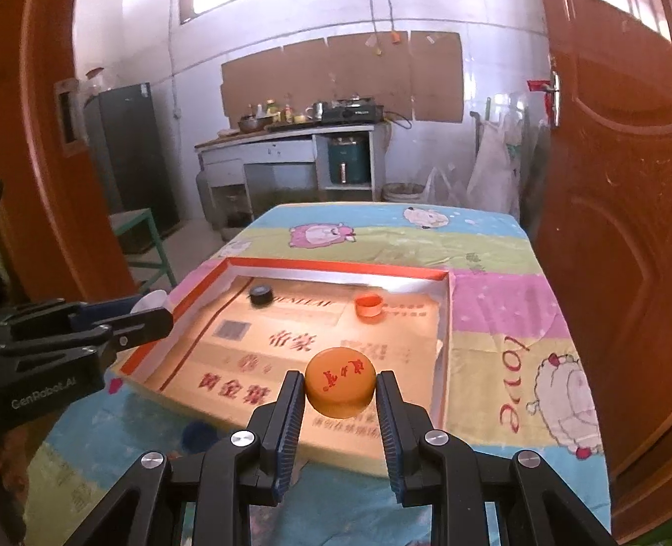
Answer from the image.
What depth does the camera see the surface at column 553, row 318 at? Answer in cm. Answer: 29.2cm
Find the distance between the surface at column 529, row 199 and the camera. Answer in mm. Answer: 1314mm
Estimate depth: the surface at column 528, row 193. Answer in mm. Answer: 1317mm
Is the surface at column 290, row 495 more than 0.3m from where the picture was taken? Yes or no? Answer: No
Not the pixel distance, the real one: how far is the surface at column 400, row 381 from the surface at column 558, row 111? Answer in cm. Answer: 96.0cm
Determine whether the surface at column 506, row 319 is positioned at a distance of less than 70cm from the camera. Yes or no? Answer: Yes
